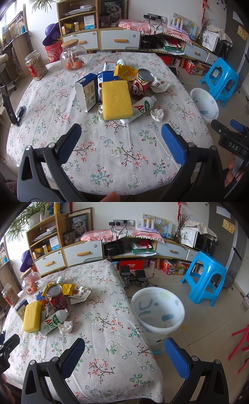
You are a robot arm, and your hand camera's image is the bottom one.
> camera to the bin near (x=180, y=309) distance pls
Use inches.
11.7
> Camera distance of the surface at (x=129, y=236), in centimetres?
68.0
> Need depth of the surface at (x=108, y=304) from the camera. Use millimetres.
281
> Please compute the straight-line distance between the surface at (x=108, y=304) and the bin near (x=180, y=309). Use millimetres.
245
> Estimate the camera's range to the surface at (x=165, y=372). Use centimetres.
41.4
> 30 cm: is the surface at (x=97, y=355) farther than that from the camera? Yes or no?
no
